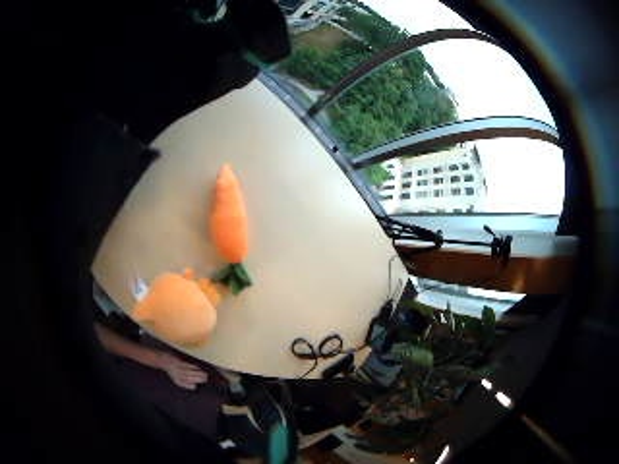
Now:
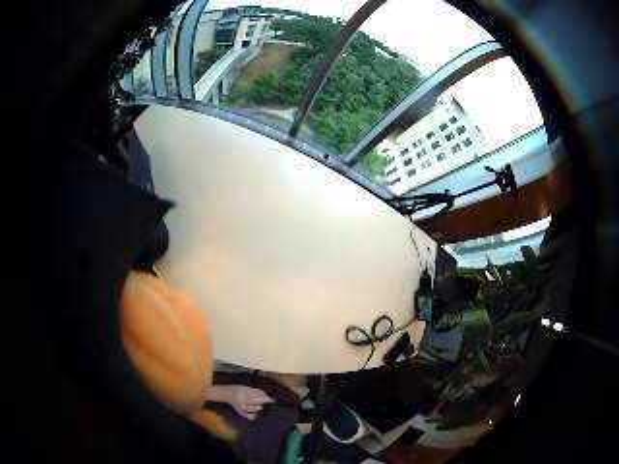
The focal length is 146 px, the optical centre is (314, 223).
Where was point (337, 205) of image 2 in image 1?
[328, 208]
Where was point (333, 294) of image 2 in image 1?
[292, 302]
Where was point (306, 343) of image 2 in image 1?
[250, 344]
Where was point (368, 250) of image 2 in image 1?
[343, 265]
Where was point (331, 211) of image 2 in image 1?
[319, 213]
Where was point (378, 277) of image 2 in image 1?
[343, 294]
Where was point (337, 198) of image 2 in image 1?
[331, 200]
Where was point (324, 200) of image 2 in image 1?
[315, 197]
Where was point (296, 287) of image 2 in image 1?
[254, 286]
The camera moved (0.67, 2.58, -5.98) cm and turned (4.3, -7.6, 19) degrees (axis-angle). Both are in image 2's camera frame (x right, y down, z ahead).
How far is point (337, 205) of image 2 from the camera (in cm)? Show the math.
In image 1: (328, 208)
Lens distortion: small
With the camera's turn undone = (328, 208) rotated by (-4.3, 7.6, -19) degrees = (343, 212)
Disparity in y = 212 - 205 = 7 px, too small to triangulate
Depth by eye ~ 47.7 cm
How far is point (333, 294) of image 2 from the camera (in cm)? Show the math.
In image 1: (292, 302)
Lens distortion: too large to triangulate
Depth by eye ~ 38.6 cm
